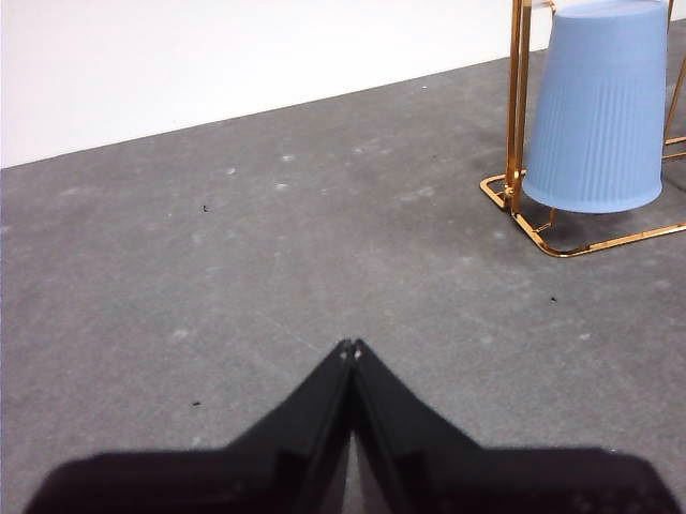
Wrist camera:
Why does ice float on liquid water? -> Ice floats because it is less dense than liquid water.
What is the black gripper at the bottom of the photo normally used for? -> Grasping and holding objects
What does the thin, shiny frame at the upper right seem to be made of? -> Metal
Using depth, how far is the rack @ (536,230) from the spot at pixel (385,78)? Report lengths in m. Roughly is fine. Digits only. -> 0.45
Tell me if the rack @ (536,230) is nearer to the camera than 0.8 metres. Reply YES or NO. -> YES
camera-to-spot at pixel (385,78) minus camera-to-spot at pixel (627,163)? Report lengths in m. Roughly is fine. Digits only. -> 0.45
Of the spot at pixel (303,110) and the spot at pixel (316,456), which is a longer way from the camera? -> spot at pixel (303,110)
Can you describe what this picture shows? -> A light blue, ribbed, cup-shaped object hangs wide end down on a gold-coloured stand on a speckled dark grey surface, with a black gripper at the bottom of the view.
